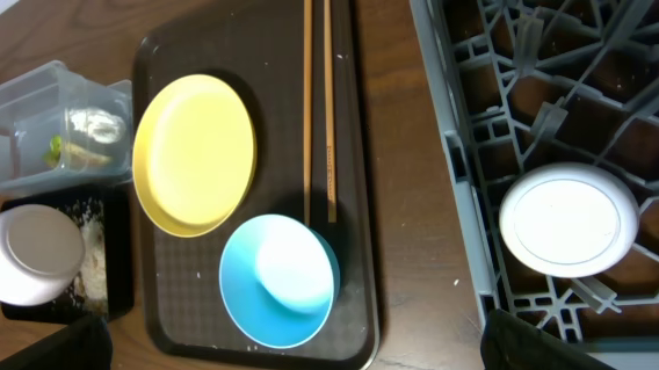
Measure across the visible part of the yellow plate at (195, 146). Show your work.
Real span ≈ 18.3 cm
Edges: (194, 75), (194, 236)
Span in the image = 236 − 75 = 161 px
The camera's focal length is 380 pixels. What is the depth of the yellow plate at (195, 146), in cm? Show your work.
Distance = focal length × real span ÷ span in the image = 380 × 18.3 ÷ 161 = 43.2 cm
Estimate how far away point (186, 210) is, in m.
0.45
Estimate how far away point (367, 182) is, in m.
0.34
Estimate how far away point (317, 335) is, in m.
0.36
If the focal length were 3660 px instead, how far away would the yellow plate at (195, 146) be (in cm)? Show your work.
Distance = focal length × real span ÷ span in the image = 3660 × 18.3 ÷ 161 = 416.0 cm
